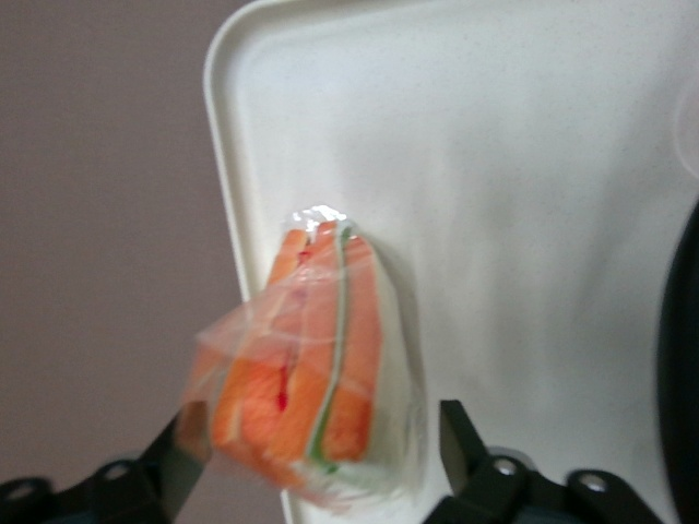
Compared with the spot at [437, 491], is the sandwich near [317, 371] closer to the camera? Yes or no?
Yes.
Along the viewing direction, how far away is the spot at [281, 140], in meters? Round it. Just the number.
0.19
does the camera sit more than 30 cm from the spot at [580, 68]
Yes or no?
No.
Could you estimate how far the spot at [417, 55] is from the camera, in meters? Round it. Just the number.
0.18
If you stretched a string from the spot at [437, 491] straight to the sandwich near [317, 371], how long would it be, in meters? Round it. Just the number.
0.14
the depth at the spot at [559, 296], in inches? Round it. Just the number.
8
